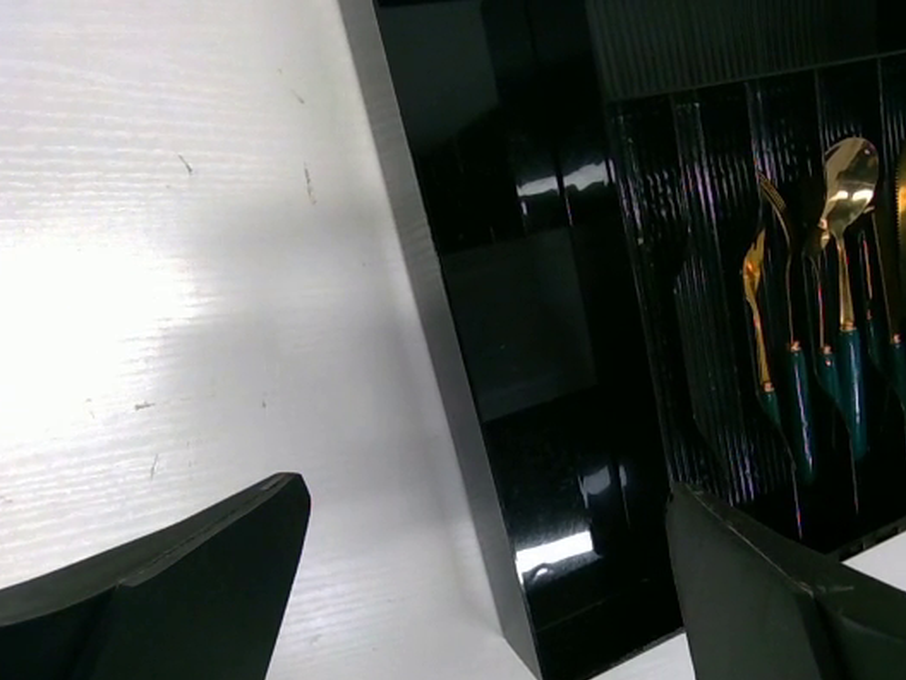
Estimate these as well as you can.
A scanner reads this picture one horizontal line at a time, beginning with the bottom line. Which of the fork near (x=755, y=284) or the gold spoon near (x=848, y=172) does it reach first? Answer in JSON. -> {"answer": "the fork"}
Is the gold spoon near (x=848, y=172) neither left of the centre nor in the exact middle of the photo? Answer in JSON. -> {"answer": "yes"}
